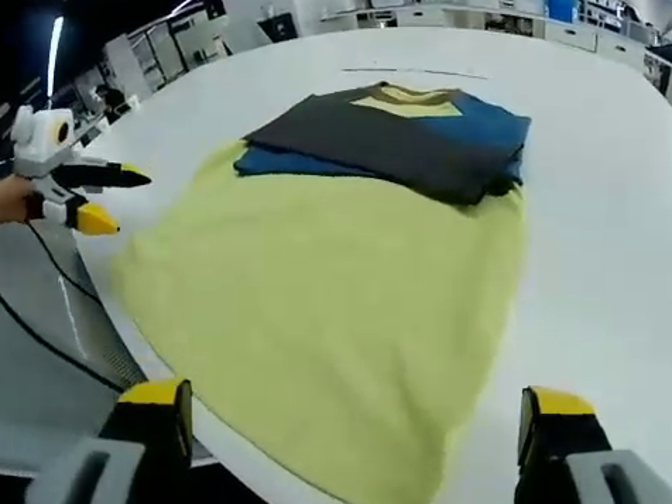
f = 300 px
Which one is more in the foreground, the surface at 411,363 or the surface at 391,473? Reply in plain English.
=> Between the surface at 411,363 and the surface at 391,473, the one that comes first in depth is the surface at 391,473.
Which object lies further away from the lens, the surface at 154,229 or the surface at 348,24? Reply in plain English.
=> Between the surface at 154,229 and the surface at 348,24, the one lying at greater depth is the surface at 348,24.
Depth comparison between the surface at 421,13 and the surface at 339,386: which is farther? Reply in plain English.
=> Of the surface at 421,13 and the surface at 339,386, the more distant from the viewpoint is the surface at 421,13.
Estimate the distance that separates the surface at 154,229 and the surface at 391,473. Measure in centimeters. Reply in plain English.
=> The direct distance between the surface at 154,229 and the surface at 391,473 works out to 32.9 cm.
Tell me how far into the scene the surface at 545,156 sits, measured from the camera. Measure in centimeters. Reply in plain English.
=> From where the picture was taken, the surface at 545,156 is about 22.8 cm away.
